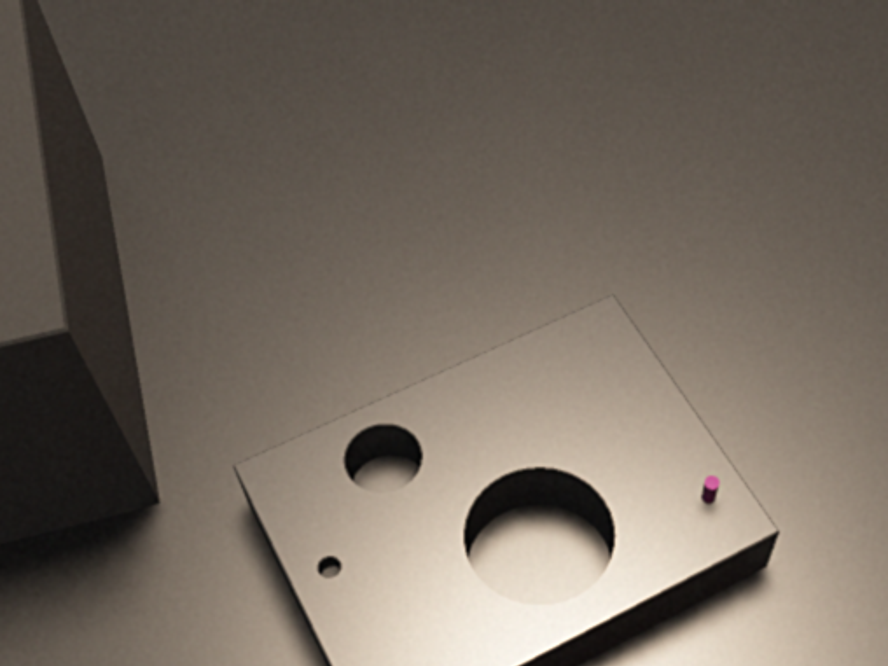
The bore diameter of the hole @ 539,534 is 1.7 inches.
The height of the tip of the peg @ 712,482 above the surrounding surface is 0.4 inches.
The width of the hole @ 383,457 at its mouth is 0.9 inches.
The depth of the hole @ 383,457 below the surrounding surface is 0.8 inches.
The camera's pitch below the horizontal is 56 degrees.
